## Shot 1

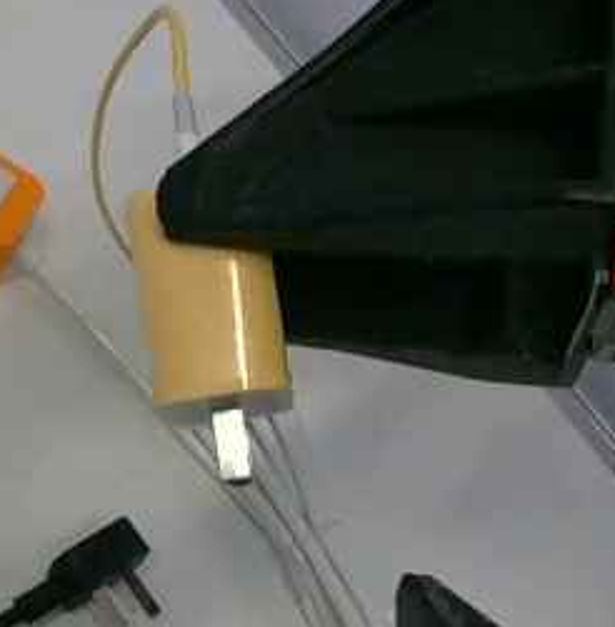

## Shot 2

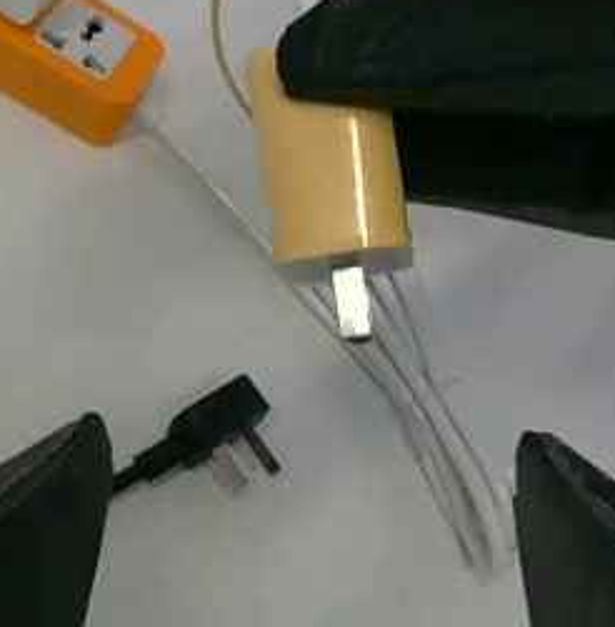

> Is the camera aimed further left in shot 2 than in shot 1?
Yes
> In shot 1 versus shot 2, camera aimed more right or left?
Right
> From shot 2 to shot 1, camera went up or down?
Up
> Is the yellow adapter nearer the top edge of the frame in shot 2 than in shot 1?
Yes
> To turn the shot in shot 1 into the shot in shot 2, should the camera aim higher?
No
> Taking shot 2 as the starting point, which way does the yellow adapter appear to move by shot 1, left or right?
Left
